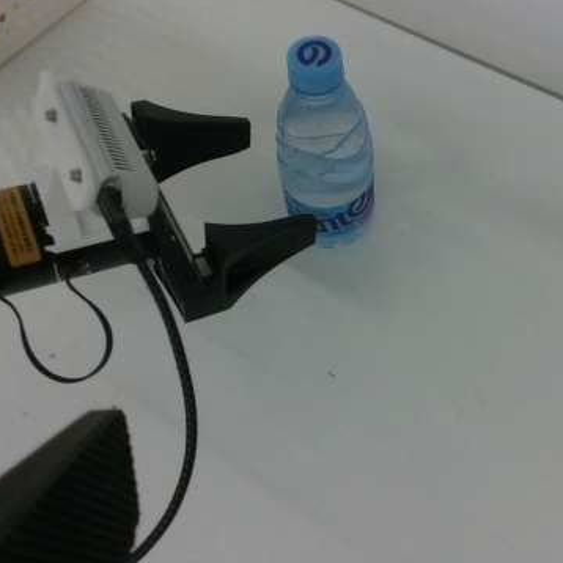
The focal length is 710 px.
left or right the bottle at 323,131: left
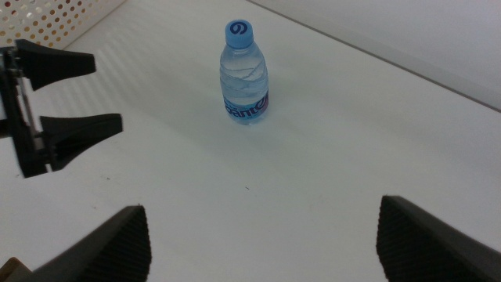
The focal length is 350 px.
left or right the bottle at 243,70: left
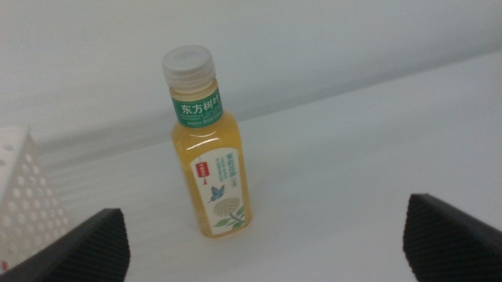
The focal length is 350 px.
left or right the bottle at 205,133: left
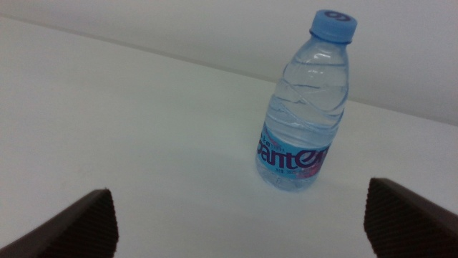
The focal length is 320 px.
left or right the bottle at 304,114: right
